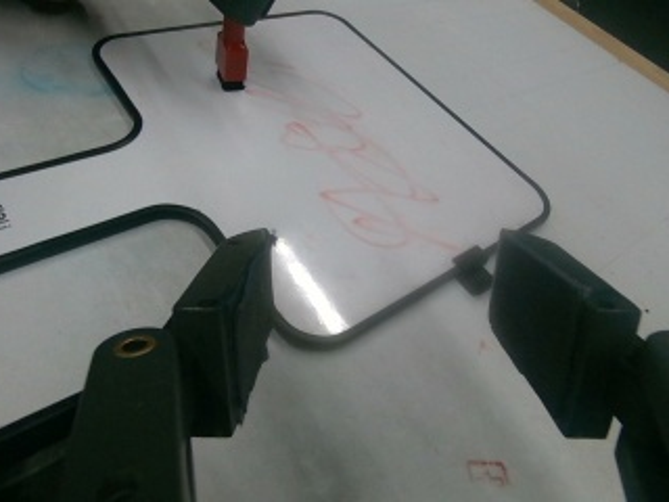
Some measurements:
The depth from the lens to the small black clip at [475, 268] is 19.2 cm.
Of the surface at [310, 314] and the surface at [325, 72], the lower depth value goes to the surface at [310, 314].
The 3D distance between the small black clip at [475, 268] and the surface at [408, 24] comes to 22.1 cm.
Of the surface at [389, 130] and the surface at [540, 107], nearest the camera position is the surface at [389, 130].
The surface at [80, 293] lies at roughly 15.4 cm from the camera.
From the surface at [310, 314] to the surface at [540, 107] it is 23.0 cm.
